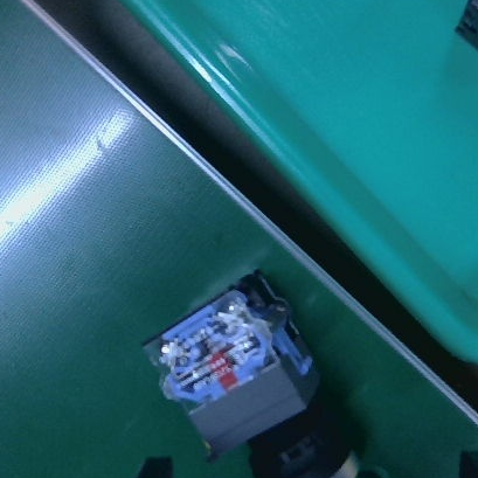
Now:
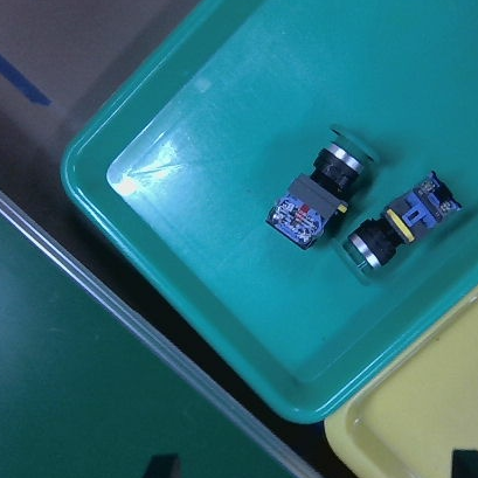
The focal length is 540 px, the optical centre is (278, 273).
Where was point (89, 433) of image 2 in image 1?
[119, 368]
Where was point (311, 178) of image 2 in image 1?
out of view
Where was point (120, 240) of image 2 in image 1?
[176, 36]
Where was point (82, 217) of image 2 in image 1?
[108, 19]
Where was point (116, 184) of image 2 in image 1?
out of view
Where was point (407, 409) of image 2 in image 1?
out of view
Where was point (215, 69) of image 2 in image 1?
out of view
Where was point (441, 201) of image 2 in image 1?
out of view
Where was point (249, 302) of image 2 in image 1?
[390, 160]
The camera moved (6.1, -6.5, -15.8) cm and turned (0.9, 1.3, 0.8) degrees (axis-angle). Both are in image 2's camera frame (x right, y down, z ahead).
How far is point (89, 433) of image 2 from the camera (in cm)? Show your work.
Same point in image 1: (119, 368)
Lens distortion: small
Without the rotation = (119, 368) rotated by (-0.9, -1.3, -0.8) degrees = (107, 380)
Shift in y = 380 - 433 = -53 px
Pixels from centre = 380 - 273 = 107 px
Depth = (focal length * move down - pixels from centre * move ahead) / shift = (540 * (-6.5) - 107 * (-15.8)) / (-53) = (-3510 - (-1690.6)) / (-53) = -1819.4 / (-53) = 34.3 cm
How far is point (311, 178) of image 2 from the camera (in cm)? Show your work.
Same point in image 1: out of view, so can't triangulate
Estimated depth: about 34.9 cm
